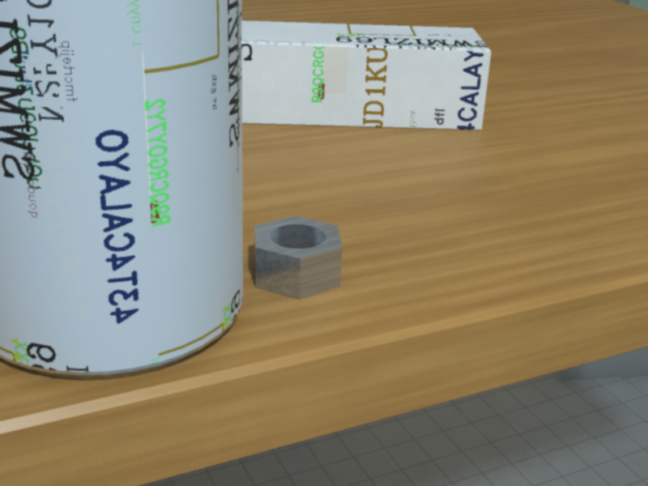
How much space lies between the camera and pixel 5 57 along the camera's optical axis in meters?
0.18

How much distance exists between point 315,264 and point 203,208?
0.06 meters

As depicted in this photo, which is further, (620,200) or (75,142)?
(620,200)

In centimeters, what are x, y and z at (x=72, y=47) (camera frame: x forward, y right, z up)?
(17.9, -5.1, 4.0)

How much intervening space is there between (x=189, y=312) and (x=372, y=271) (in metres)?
0.08

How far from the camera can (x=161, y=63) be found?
0.19 metres

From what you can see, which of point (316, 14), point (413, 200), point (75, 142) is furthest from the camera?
point (316, 14)

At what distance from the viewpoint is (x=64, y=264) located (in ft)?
0.66

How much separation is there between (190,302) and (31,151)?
54 millimetres

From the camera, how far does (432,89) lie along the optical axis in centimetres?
39.3

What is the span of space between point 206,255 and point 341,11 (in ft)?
1.46

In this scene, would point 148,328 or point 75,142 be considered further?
point 148,328

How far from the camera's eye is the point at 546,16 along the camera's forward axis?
63.9cm

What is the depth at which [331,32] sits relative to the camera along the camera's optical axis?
0.40 m

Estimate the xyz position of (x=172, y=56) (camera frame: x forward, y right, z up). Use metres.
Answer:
(0.189, -0.033, 0.040)

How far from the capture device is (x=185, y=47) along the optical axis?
0.624 ft

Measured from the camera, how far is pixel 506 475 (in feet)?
4.65

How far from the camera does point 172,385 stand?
0.22 m

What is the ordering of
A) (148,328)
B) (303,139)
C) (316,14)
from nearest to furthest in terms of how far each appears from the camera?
(148,328) < (303,139) < (316,14)

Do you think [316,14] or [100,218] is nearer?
[100,218]

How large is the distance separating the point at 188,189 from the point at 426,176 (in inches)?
6.39

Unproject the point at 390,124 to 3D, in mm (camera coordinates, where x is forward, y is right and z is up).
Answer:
(400, 30, 54)

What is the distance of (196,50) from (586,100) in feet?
1.01
